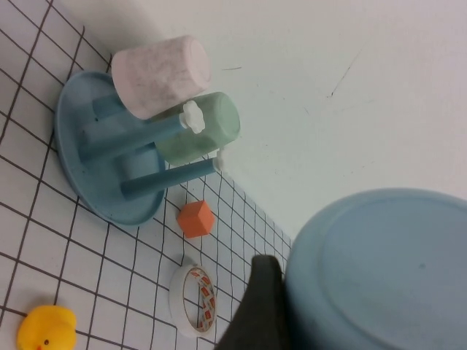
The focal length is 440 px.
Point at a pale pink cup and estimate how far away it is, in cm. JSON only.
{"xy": [161, 73], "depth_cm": 45.6}
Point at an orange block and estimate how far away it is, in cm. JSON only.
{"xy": [195, 219], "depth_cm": 61.8}
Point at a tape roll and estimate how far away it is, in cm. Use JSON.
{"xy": [193, 299], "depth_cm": 61.2}
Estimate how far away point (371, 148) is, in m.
0.775
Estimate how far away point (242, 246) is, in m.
0.820
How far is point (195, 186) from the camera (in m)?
0.712
